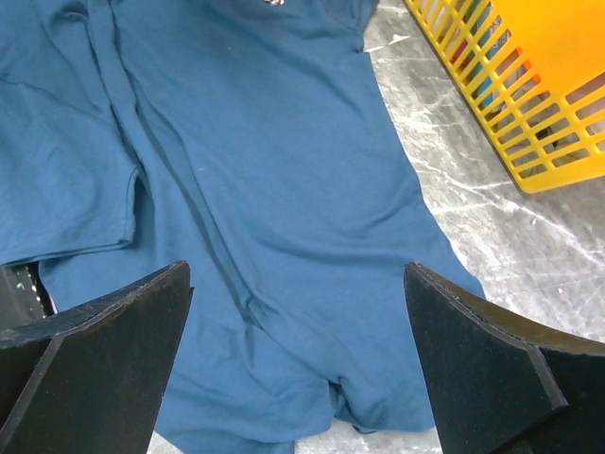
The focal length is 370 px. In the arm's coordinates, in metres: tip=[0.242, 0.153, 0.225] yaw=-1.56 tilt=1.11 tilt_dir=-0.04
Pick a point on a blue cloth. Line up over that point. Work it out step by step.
Blue cloth: at (215, 134)
Spot straight below the gripper: (282, 295)
Gap right in the picture ≈ -0.072 m
Gap up in the picture ≈ 0.161 m
Picture right, in the arm's axes = (cos(yaw), sin(yaw)) = (cos(-1.56), sin(-1.56)) = (0.011, -1.000)
Picture up, in the arm's axes = (-sin(yaw), cos(yaw)) = (1.000, 0.011)
Move = gap right × picture right + gap up × picture up = -0.072 × (0.011, -1.000) + 0.161 × (1.000, 0.011) = (0.160, 0.074) m
Target = tip + move = (0.242, 0.153) + (0.160, 0.074) = (0.402, 0.227) m
Length of the move = √(0.160² + 0.074²) = 0.176 m
Lined up to begin with (within 0.02 m)? 0.176 ≥ 0.02, so no
